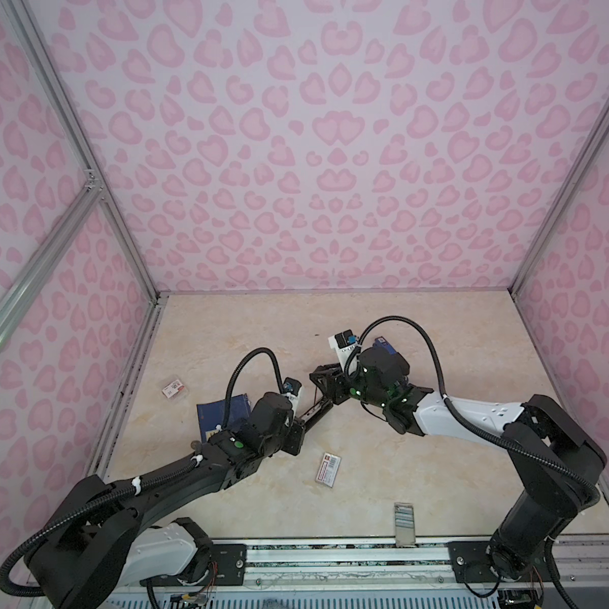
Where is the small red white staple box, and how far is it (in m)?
(174, 387), 0.972 m
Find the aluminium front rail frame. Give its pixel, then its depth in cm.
(299, 575), 73.8 cm
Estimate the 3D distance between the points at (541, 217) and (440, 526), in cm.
85.8
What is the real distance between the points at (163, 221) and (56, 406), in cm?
53.8
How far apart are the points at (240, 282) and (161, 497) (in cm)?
83.8
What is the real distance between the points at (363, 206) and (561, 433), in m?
0.743
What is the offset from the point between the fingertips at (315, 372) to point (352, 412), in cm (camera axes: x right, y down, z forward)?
9.6, 11.4, 9.7
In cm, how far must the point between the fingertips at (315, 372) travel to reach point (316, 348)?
22.2
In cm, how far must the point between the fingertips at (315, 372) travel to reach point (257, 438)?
25.4
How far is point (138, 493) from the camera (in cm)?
46.6
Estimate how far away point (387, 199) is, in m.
1.023
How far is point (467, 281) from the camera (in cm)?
124.7
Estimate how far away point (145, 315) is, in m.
1.227
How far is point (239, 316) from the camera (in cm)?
116.9
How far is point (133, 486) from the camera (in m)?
0.471
